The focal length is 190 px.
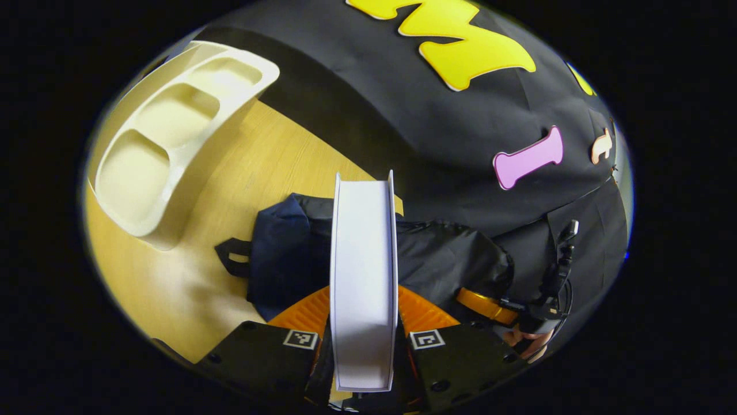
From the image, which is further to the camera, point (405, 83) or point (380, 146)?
point (380, 146)

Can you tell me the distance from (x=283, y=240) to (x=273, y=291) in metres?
0.085

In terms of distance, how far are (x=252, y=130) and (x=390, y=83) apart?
291 mm

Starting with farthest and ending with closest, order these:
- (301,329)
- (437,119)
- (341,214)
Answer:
1. (437,119)
2. (341,214)
3. (301,329)

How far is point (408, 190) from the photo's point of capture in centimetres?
56.8

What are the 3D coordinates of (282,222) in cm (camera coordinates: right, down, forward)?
(-12.6, 2.1, 24.9)

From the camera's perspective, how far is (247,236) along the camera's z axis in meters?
0.221

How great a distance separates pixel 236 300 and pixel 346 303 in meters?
0.202

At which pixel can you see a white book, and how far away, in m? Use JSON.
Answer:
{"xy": [364, 276], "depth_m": 0.100}

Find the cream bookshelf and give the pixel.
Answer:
(173, 127)

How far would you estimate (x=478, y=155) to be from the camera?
37.0cm

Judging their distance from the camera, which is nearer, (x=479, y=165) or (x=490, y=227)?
(x=479, y=165)

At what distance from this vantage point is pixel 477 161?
388mm

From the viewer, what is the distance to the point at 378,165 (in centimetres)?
50.0

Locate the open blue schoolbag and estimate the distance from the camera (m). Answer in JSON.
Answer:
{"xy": [281, 253], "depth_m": 0.227}

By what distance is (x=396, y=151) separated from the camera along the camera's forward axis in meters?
0.446

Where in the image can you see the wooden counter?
[190,276]

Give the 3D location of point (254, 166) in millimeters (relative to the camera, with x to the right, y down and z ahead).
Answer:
(-195, -85, 261)

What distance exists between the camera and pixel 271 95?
291 millimetres

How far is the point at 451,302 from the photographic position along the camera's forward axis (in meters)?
0.198

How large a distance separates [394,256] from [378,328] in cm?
5.2
